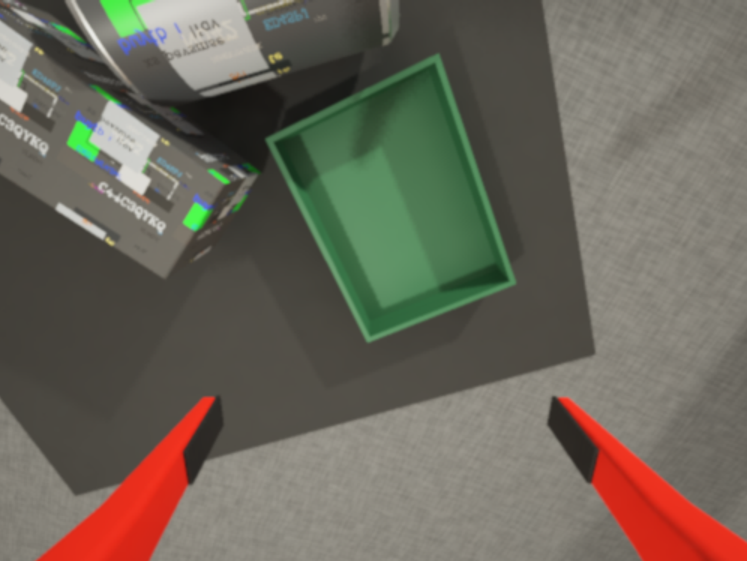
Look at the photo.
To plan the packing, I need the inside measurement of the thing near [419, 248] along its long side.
Approximately 11 cm
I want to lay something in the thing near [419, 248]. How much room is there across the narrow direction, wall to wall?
Approximately 8 cm
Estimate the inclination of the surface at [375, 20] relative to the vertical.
Approximately 28°
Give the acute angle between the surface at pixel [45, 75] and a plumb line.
Approximately 90°
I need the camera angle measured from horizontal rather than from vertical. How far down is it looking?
Approximately 71°
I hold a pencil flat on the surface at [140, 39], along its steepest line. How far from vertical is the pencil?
Approximately 55°
